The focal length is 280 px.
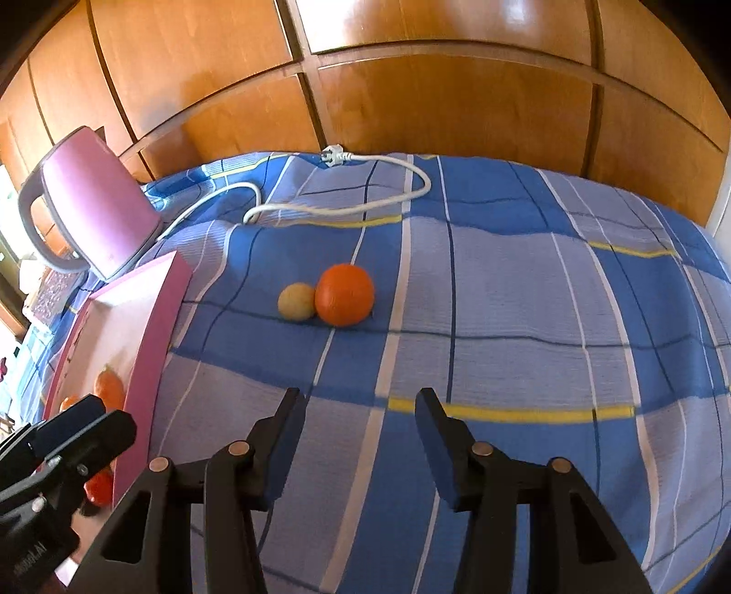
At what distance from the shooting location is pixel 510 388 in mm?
134

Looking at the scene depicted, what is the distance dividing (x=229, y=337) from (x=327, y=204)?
14.9 centimetres

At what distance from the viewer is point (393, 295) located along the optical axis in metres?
0.187

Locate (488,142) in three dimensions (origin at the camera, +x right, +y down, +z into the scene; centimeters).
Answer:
(16.8, -22.9, 28.4)

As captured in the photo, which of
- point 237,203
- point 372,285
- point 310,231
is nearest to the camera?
point 372,285

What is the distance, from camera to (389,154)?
301mm

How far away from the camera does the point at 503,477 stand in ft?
0.197

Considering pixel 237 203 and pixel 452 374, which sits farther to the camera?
pixel 237 203

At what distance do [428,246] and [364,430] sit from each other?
0.140 metres

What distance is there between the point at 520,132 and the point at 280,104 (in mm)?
321

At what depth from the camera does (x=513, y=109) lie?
23.6 centimetres

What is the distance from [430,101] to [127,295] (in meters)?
0.430

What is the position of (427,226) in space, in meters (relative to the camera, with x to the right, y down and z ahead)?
(0.056, -0.075, 0.215)

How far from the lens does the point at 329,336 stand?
0.581 feet

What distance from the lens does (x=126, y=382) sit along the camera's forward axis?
0.175 metres

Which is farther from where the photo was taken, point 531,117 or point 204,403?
point 531,117

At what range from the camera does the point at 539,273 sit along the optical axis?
17.1 centimetres
